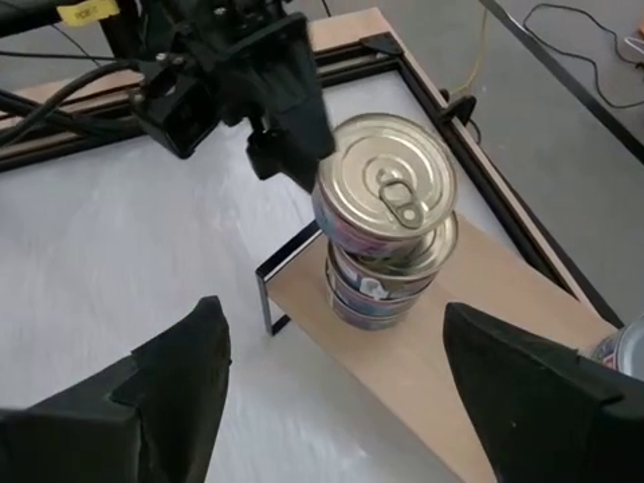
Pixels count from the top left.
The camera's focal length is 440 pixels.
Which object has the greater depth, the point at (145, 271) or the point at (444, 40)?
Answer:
the point at (444, 40)
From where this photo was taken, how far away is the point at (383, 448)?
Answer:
47.6 centimeters
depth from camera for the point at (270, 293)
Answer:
40.5 centimeters
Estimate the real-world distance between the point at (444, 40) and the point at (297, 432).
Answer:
199.6 centimeters
